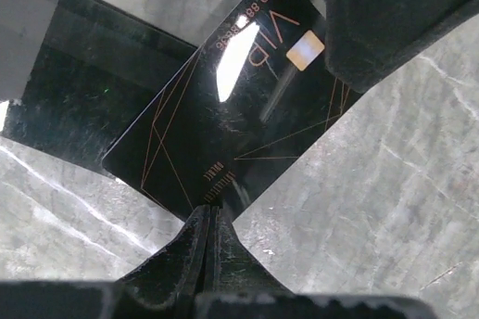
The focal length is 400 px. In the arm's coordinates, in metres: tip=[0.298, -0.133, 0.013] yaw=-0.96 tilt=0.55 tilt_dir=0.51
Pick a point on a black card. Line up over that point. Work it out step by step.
Black card: pixel (254, 99)
Where the gripper would land: (213, 209)
Gap right in the image ≈ 0.015 m
Gap up in the image ≈ 0.044 m
Image right, in the arm's axes = (cos(yaw), sin(yaw)) = (cos(-0.96), sin(-0.96)) = (0.574, -0.819)
Image up, in the arm's axes = (-sin(yaw), cos(yaw)) = (0.819, 0.574)
Move = gap right · image right + gap up · image up = 0.015 · (0.574, -0.819) + 0.044 · (0.819, 0.574) = (0.045, 0.013) m
Goal = tip + move = (0.298, -0.133) + (0.045, 0.013) = (0.343, -0.120) m
Length of the move = √(0.045² + 0.013²) = 0.047 m
Lined up to begin with (within 0.02 m)? 0.047 ≥ 0.02, so no
